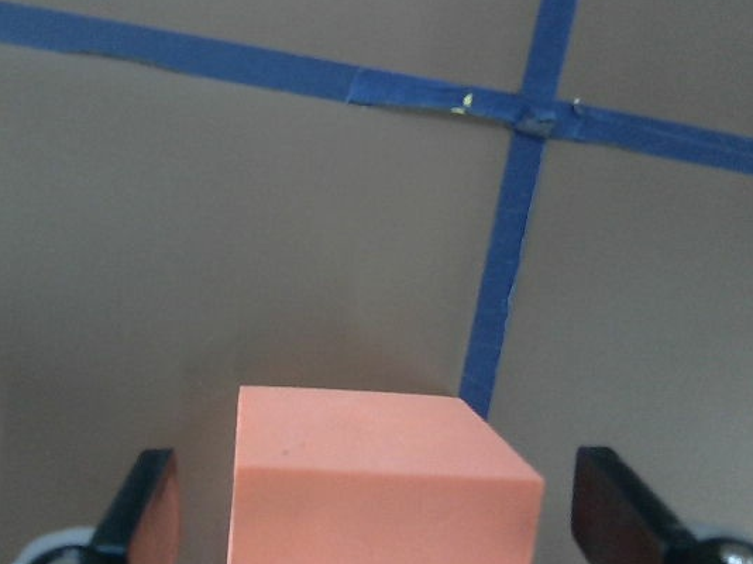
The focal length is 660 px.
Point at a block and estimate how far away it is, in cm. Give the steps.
Pixel: (385, 513)
Opposite edges: (232, 515), (535, 532)
Size in the image = √((535 − 232)² + (532 − 515)²) = 303 px
Real size ≈ 5.8 cm
Depth = focal length × real size ÷ size in the image = 660 × 5.8 ÷ 303 = 12.6 cm
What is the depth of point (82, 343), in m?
0.175
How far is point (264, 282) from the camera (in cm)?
17.6
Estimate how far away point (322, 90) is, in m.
0.170
